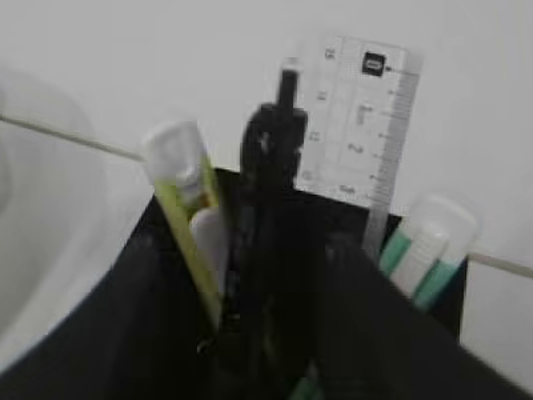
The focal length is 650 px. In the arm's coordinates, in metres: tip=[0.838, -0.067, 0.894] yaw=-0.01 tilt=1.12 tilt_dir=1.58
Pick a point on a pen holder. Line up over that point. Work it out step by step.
Pen holder: at (212, 355)
Spot straight below the gripper: (243, 350)
Offset right in the image ~ -0.008 m
Offset up in the image ~ 0.001 m
Image right, in the arm's axes = (cos(yaw), sin(yaw)) = (cos(-0.01), sin(-0.01)) = (1.000, -0.010)
Image up, in the arm's axes = (-sin(yaw), cos(yaw)) = (0.010, 1.000)
Move = offset right * image right + offset up * image up = -0.008 * (1.000, -0.010) + 0.001 * (0.010, 1.000) = (-0.008, 0.001) m
New position = tip + move = (0.838, -0.067) + (-0.008, 0.001) = (0.830, -0.066) m
Length of the move = sqrt((-0.008)**2 + 0.001**2) = 0.008 m
Lined up before the move (within 0.02 m)? 0.008 < 0.02, so yes
